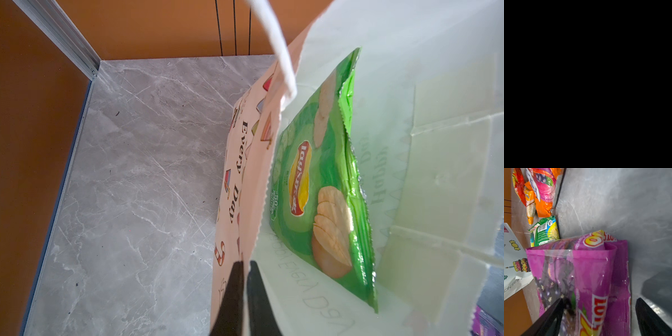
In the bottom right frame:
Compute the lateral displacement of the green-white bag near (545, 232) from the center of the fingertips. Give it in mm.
Left: 110 mm
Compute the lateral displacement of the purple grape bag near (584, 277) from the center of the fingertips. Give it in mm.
Left: 11 mm
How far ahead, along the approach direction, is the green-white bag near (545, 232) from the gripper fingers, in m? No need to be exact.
About 0.13 m
